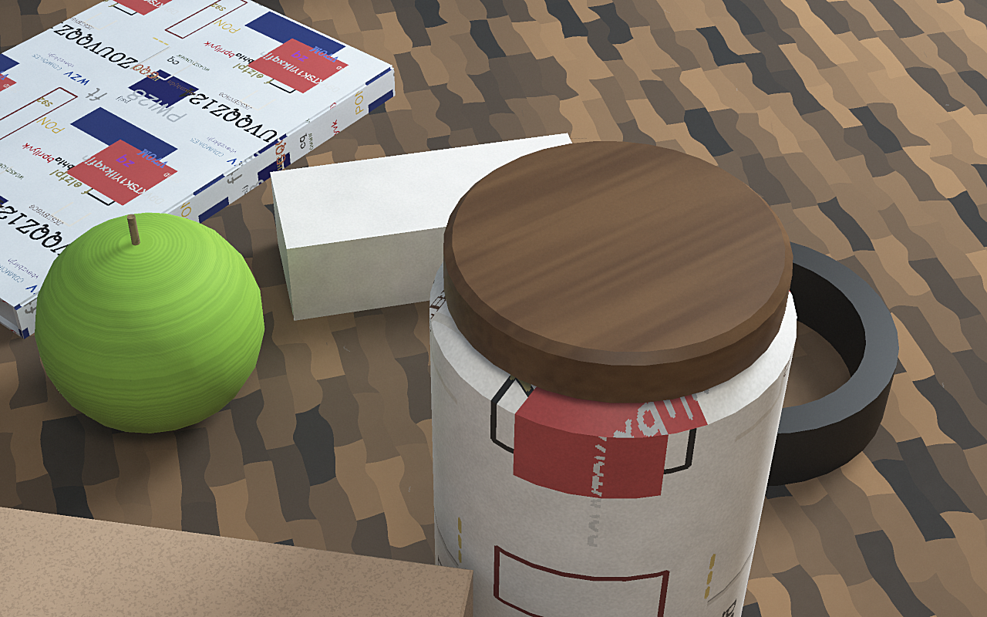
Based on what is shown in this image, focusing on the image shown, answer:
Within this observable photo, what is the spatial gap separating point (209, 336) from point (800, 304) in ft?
0.68

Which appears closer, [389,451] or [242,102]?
[389,451]

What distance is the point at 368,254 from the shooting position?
1.697 ft

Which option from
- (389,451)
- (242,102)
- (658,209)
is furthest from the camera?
(242,102)

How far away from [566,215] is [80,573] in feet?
0.48

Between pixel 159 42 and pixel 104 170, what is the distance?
0.09 m

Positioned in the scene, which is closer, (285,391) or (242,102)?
(285,391)

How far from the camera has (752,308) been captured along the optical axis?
321 mm

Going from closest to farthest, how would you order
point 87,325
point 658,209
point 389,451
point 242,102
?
point 658,209, point 87,325, point 389,451, point 242,102

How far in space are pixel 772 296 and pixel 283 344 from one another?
23.7 cm

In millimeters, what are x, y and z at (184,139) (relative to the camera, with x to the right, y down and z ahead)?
(-120, -66, 585)

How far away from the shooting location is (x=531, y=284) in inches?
12.84

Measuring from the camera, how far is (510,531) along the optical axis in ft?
1.15

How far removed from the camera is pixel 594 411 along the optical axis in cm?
32.0

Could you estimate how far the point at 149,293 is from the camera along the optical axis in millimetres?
447

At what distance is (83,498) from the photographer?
0.47 metres

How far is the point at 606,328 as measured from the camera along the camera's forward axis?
31.6 centimetres

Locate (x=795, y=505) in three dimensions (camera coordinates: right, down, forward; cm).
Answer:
(9.4, 6.1, 46.8)

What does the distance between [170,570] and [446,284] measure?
101 mm

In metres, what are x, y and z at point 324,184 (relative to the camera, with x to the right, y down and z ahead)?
(-0.060, -0.044, 0.534)

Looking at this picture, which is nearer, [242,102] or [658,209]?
[658,209]

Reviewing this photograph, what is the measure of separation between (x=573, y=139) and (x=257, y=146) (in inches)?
5.03

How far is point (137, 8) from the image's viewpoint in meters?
0.66
